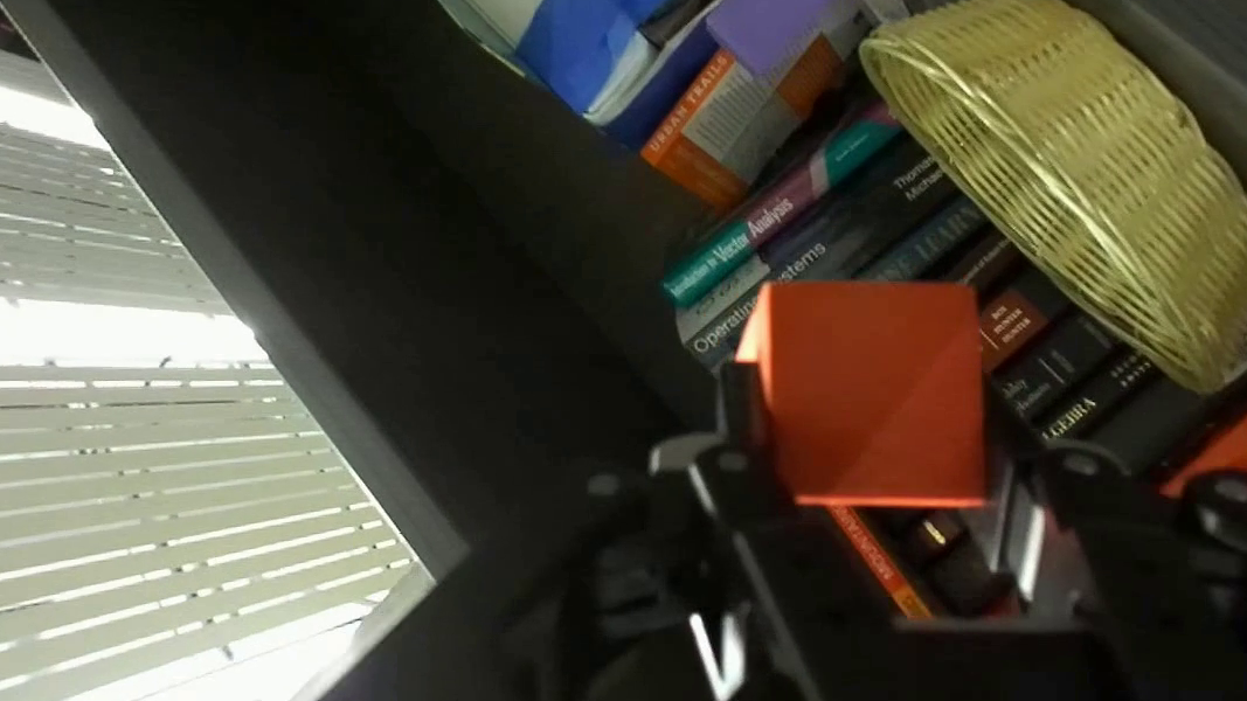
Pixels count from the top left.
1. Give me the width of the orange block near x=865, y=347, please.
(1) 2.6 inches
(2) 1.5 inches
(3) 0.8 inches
(2)
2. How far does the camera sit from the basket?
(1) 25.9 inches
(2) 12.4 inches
(2)
